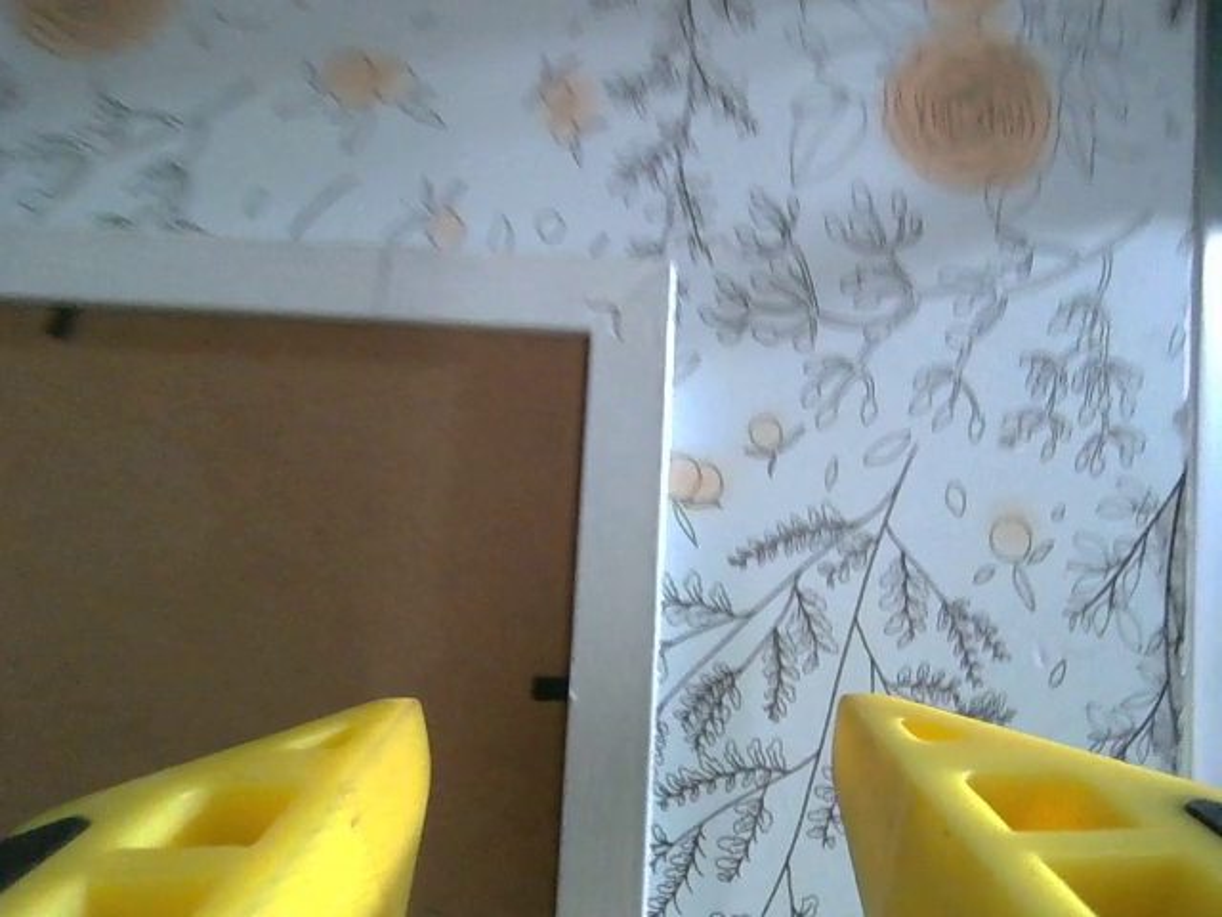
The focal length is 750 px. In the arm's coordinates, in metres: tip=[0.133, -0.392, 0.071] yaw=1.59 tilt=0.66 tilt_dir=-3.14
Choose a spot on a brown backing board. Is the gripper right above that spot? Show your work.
Brown backing board: pixel (287, 535)
Where the gripper would land: (626, 690)
Error right in the image ≈ -0.068 m
Error up in the image ≈ 0.031 m
Image right, in the arm's axes = (cos(yaw), sin(yaw)) = (cos(1.59), sin(1.59)) = (-0.019, 1.000)
Image up, in the arm's axes = (-sin(yaw), cos(yaw)) = (-1.000, -0.019)
Move = error right * image right + error up * image up = -0.068 * (-0.019, 1.000) + 0.031 * (-1.000, -0.019) = (-0.030, -0.069) m
Goal = tip + move = (0.133, -0.392) + (-0.030, -0.069) = (0.103, -0.461) m
Distance to move = sqrt((-0.030)^2 + (-0.069)^2) = 0.075 m
Lined up (within 0.02 m)? 0.075 >= 0.02, so no
